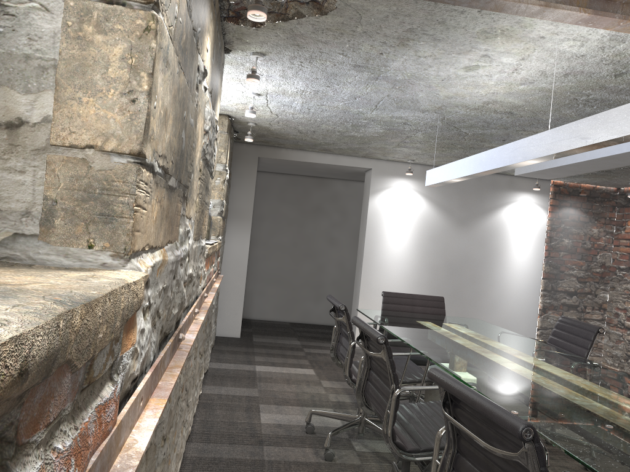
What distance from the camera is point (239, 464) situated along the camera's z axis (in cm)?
275

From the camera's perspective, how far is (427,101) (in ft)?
11.8

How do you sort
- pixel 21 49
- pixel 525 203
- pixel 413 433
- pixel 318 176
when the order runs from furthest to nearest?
1. pixel 318 176
2. pixel 525 203
3. pixel 413 433
4. pixel 21 49

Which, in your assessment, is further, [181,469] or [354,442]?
[354,442]

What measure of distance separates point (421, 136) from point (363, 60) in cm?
194

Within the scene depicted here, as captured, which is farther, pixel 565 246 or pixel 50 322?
pixel 565 246

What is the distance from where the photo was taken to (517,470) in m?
1.24

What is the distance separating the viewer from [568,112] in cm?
352

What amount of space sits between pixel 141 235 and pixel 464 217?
568 cm

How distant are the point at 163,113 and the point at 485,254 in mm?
5748

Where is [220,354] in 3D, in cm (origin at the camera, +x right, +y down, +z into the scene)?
(-89, 112, 514)

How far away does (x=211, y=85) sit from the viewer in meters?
2.34

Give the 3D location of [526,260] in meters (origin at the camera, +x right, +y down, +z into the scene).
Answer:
(2.51, 0.29, 6.46)

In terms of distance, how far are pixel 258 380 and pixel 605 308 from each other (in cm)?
344

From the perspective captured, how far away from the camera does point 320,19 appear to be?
244 centimetres

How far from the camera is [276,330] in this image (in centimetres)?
674

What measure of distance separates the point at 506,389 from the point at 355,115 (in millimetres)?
2740

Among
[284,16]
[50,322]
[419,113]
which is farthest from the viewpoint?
[419,113]

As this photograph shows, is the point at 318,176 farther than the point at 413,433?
Yes

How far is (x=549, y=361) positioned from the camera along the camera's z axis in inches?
100.0

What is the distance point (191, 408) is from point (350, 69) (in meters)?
2.07

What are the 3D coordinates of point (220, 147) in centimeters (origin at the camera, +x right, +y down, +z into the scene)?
(-80, -75, 462)

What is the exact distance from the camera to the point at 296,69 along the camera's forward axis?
126 inches
